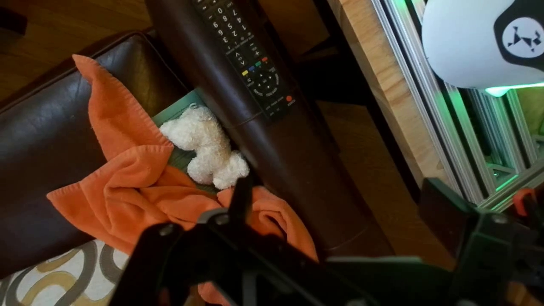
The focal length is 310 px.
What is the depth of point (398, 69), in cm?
38.5
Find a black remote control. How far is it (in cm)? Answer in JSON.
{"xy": [252, 63], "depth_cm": 41.9}
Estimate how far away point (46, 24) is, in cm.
91.0
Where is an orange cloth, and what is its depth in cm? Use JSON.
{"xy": [137, 194], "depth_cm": 51.6}
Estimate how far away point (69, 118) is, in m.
0.557
